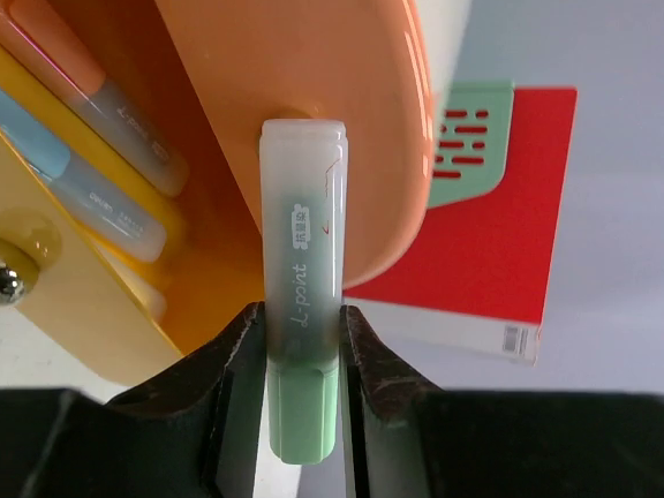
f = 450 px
Relative to the camera, the surface at <487, 226> sits at a depth of 395 millimeters.
From the viewpoint of this photo, the surface at <42, 63> is 167 millimeters away.
The surface at <488, 0> has a depth from the camera of 662 millimeters.
The estimated distance from the surface at <42, 63> to the surface at <487, 226> is 337 millimeters.
In terms of distance to the camera, between the surface at <51, 52> and the surface at <459, 227> the larger belongs to the surface at <459, 227>.
As for the surface at <359, 88> and the surface at <384, 173>, the farther away is the surface at <384, 173>.
The surface at <488, 0> and the surface at <51, 52> sit about 658 millimeters from each other.
